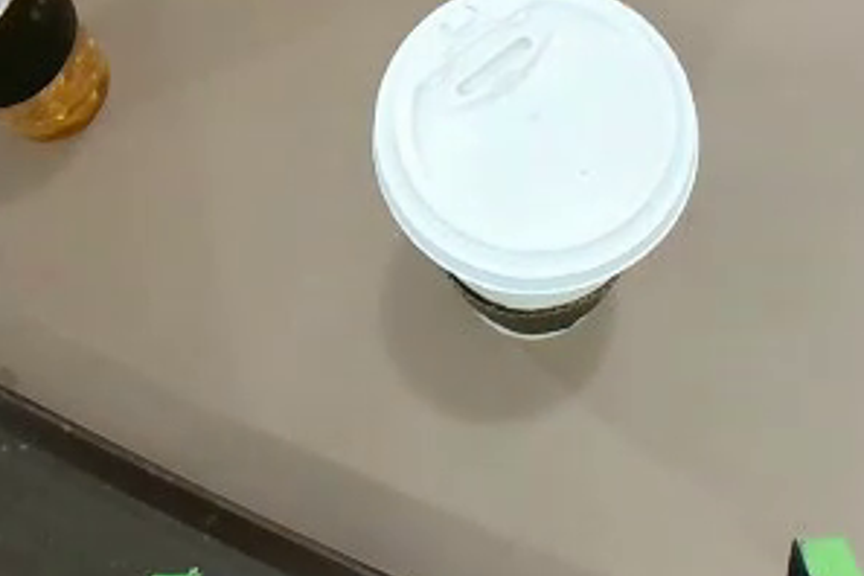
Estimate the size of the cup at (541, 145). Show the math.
Real size ≈ 8.9 cm
Edges: (420, 24), (648, 253)
Apparent size = √((648 − 420)² + (253 − 24)²) = 323 px
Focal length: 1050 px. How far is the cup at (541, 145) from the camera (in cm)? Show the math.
Depth = focal length × real size / apparent size = 1050 × 8.9 / 323 = 28.9 cm
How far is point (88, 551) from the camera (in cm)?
43.1
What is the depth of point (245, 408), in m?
0.440
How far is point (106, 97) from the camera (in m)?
0.490
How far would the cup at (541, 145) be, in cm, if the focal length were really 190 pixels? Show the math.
Depth = focal length × real size / apparent size = 190 × 8.9 / 323 = 5.2 cm
